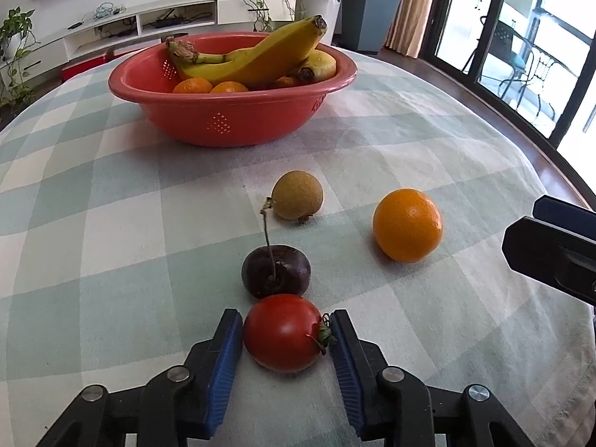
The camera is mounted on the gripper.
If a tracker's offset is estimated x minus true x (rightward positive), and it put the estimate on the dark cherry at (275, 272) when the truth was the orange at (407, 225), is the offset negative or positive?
negative

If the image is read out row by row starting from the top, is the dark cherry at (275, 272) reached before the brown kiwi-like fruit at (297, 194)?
no

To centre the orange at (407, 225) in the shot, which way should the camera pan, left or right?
right

